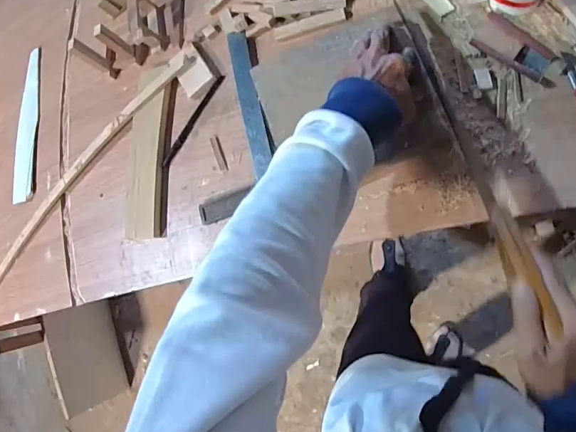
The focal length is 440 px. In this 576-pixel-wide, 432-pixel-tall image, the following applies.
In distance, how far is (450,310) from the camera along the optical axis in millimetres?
1182

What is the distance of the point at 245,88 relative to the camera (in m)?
0.587

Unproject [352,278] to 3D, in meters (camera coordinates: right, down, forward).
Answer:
(0.194, 0.189, 1.299)

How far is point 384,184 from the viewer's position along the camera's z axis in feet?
1.707

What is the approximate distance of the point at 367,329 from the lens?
0.729 metres

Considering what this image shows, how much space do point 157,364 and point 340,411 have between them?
11.97 inches

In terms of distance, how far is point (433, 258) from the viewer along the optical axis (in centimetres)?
121.0

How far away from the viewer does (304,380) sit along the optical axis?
128.1 centimetres

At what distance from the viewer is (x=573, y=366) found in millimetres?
282

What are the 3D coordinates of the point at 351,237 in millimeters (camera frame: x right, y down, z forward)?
(77, 27, 532)

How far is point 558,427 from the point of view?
29.4 cm

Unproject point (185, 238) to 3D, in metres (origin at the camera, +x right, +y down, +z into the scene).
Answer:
(-0.143, 0.027, 0.599)

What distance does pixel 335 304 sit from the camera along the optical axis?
1.289 meters
